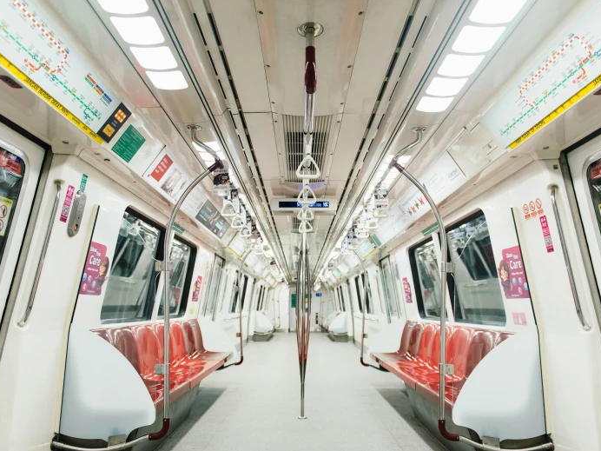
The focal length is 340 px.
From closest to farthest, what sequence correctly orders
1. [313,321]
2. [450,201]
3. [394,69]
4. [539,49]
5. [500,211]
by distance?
[539,49] → [394,69] → [500,211] → [450,201] → [313,321]

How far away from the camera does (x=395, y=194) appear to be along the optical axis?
4822 mm

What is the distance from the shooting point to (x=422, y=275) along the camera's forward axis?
19.4ft

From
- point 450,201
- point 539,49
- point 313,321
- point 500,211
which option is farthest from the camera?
point 313,321

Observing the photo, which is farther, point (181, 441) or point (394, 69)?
point (181, 441)

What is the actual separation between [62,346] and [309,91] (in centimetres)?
249

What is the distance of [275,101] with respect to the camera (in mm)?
2759

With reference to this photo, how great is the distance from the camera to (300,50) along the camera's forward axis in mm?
2227

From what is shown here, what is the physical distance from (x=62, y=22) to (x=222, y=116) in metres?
1.23

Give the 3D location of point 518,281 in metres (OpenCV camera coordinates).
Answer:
(1.84, 0.48, 2.86)

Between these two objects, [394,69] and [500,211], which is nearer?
[394,69]

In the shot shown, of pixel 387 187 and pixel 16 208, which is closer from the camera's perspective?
pixel 16 208

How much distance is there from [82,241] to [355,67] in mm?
2428

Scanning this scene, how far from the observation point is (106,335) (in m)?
3.19

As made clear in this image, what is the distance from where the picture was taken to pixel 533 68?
2.00 m

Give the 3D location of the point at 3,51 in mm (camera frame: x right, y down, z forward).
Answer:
(-1366, -798, 1589)

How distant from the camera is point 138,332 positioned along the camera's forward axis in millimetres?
3840

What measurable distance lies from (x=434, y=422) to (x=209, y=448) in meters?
2.21

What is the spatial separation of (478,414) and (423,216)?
2501 millimetres

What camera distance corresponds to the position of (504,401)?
2.56 meters

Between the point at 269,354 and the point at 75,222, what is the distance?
788cm

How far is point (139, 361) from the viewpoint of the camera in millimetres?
3734

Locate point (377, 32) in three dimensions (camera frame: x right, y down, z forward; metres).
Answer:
(0.46, -1.15, 2.03)
